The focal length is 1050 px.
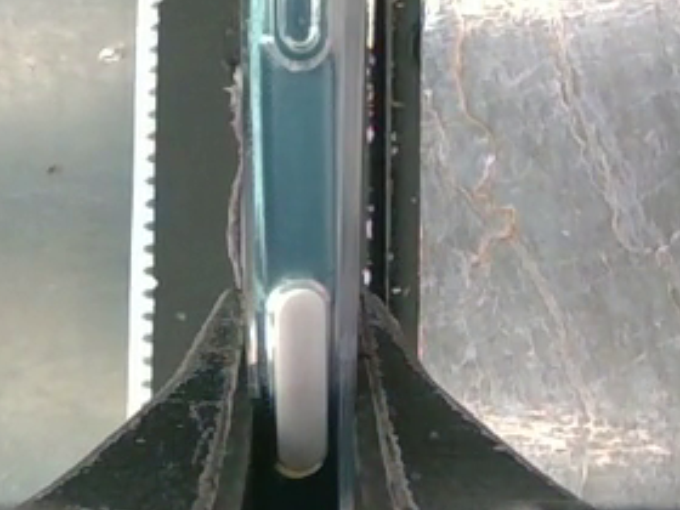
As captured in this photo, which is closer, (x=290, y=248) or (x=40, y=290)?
(x=290, y=248)

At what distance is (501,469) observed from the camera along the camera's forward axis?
8.7 cm

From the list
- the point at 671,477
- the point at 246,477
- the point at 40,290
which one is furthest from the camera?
the point at 40,290

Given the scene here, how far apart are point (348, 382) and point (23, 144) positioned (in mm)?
480

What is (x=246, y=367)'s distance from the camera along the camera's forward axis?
0.367ft

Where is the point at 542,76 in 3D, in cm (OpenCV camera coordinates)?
(8.3, -7.4, 43.0)

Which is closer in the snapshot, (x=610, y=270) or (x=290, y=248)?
(x=290, y=248)

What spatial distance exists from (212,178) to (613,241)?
0.188 metres

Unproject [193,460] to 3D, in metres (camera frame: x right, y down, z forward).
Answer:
(-0.012, 0.017, 0.088)

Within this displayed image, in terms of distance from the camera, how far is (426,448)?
0.092m

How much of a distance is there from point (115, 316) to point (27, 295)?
0.057m

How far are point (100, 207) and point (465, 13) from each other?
20.7 cm

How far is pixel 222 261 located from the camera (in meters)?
0.492

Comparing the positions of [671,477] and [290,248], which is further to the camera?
[671,477]

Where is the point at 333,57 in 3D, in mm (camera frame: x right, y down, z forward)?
(-1, -17, 88)

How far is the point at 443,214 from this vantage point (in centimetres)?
44.9

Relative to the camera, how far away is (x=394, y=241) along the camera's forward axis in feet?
1.508

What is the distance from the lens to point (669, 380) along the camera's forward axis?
0.410 m

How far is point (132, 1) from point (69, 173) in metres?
0.094

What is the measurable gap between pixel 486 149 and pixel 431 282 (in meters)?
0.062

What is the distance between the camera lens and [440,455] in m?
0.090

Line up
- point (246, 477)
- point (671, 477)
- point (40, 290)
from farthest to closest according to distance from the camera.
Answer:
1. point (40, 290)
2. point (671, 477)
3. point (246, 477)

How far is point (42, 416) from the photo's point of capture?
54.0 cm
